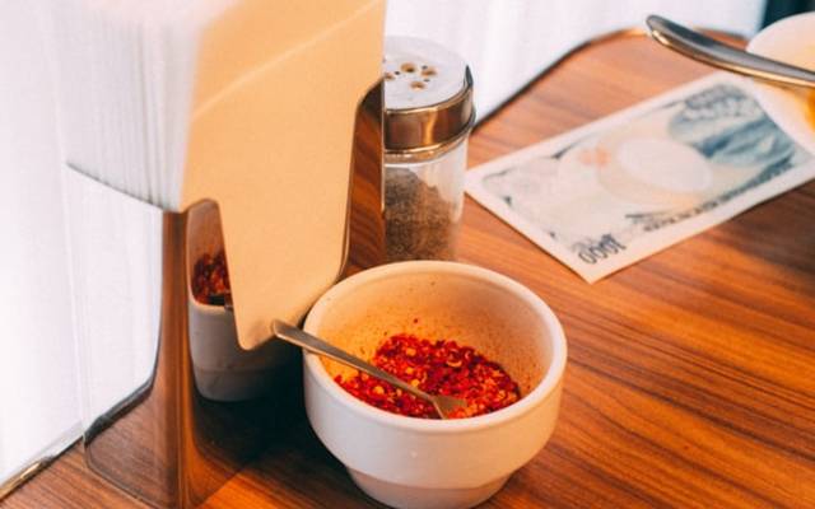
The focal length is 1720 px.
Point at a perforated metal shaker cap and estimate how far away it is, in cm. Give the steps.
Location: (424, 96)
Endpoints: (418, 38), (431, 149)
Span in pixels = sqrt((431 - 418)^2 + (149 - 38)^2) = 112 px
Actual span ≈ 4.5 cm
Depth = focal length * actual span / span in pixels = 1720 * 4.5 / 112 = 69.1 cm
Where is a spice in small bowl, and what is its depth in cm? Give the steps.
Location: (433, 378)
Endpoints: (336, 376), (517, 384)
Span in pixels = sqrt((517 - 336)^2 + (384 - 376)^2) = 181 px
Actual span ≈ 7.1 cm
Depth = focal length * actual span / span in pixels = 1720 * 7.1 / 181 = 67.5 cm
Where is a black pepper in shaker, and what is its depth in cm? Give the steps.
Location: (424, 149)
Endpoints: (424, 258), (427, 42)
Span in pixels = sqrt((427 - 424)^2 + (258 - 42)^2) = 216 px
Actual span ≈ 9.0 cm
Depth = focal length * actual span / span in pixels = 1720 * 9.0 / 216 = 71.7 cm
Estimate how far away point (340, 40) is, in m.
0.615
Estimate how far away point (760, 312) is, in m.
0.779
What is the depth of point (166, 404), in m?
0.628
